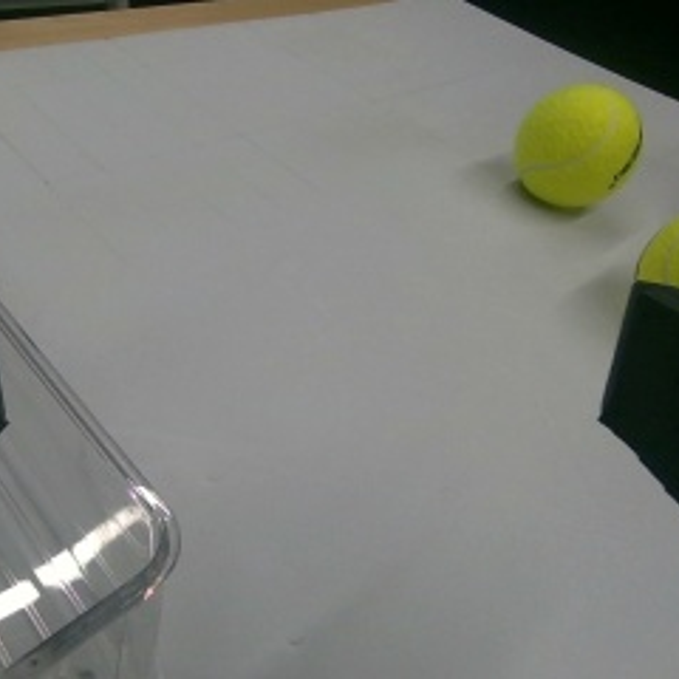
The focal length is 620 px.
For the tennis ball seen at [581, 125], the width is 2.5 inches.
